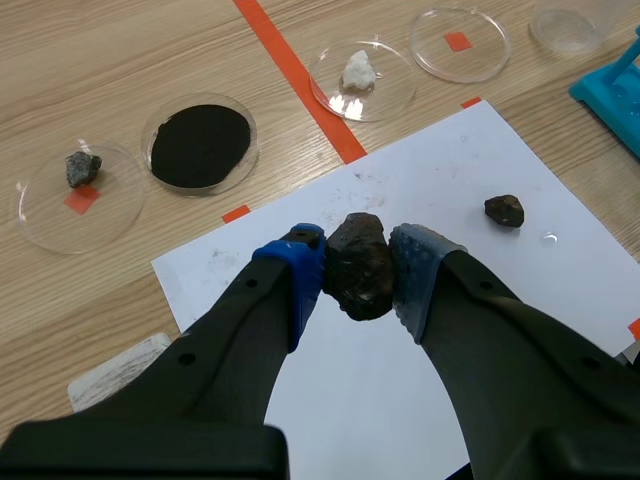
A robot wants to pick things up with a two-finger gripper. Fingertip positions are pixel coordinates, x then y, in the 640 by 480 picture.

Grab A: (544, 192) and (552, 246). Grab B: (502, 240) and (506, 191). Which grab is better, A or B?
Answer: B

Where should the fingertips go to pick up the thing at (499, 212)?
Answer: [[501, 190], [502, 240]]

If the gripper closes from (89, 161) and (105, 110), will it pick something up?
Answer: No

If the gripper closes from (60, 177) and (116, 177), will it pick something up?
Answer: Yes

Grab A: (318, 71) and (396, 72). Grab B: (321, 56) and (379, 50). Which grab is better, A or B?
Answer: A

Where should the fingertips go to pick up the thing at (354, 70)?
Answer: [[329, 74], [385, 74]]

